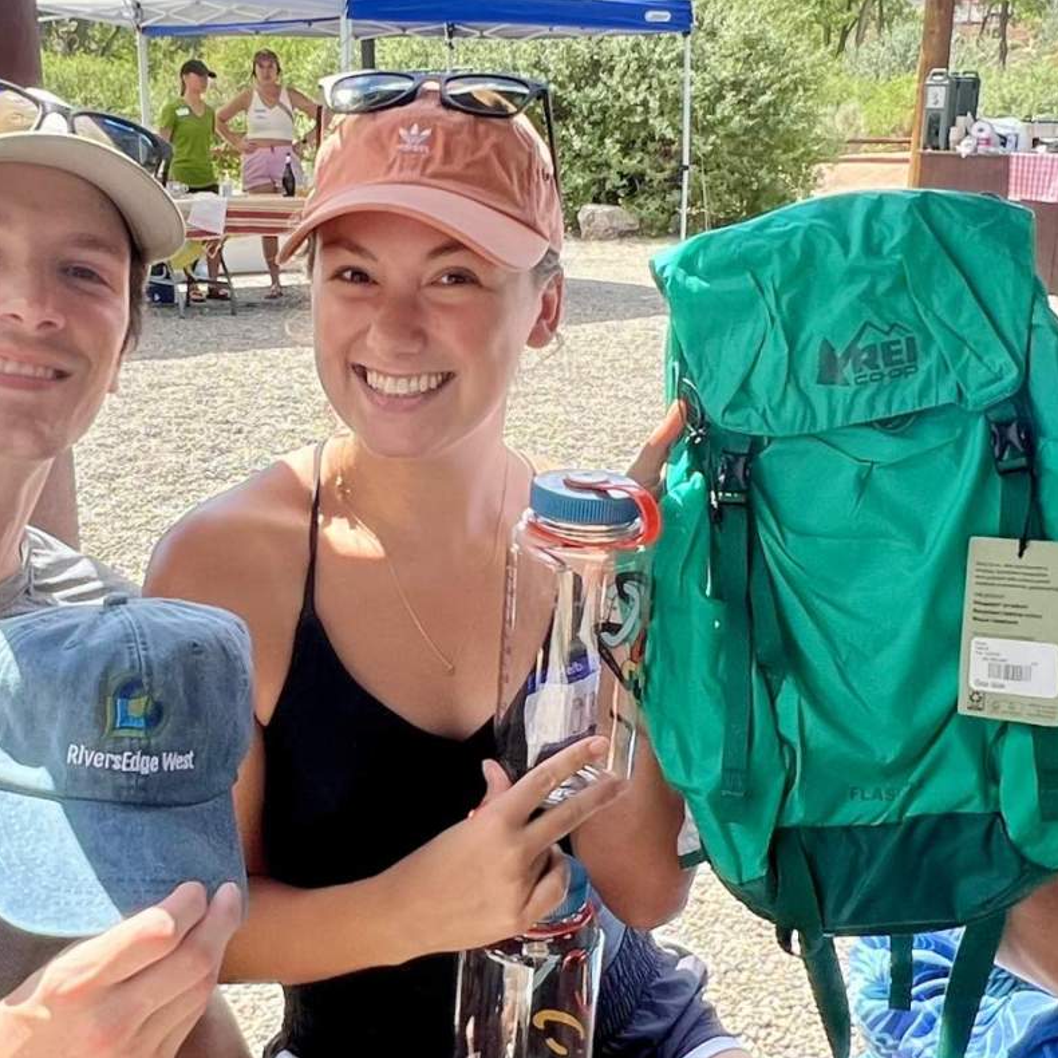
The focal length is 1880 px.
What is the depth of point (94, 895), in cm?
96.6
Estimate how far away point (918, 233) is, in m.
1.087
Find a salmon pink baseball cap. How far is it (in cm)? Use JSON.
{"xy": [441, 177], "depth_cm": 130.7}
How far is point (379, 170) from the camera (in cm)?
131.6
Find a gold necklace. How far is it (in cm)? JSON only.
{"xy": [398, 576], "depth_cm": 137.9}
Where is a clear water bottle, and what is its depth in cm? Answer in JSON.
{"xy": [573, 624], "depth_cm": 110.9}
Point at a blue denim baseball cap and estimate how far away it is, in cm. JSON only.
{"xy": [89, 754], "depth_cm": 98.9}
